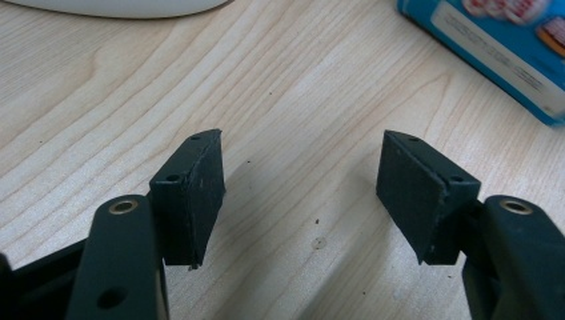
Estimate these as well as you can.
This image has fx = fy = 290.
far object point (65, 42) vs point (300, 296)	Point (65, 42)
point (223, 194) depth (from camera)	10.3 cm
viewer distance to the packet at (493, 40)	12.0 cm
farther object (point (343, 226) | point (273, 43))	Point (273, 43)
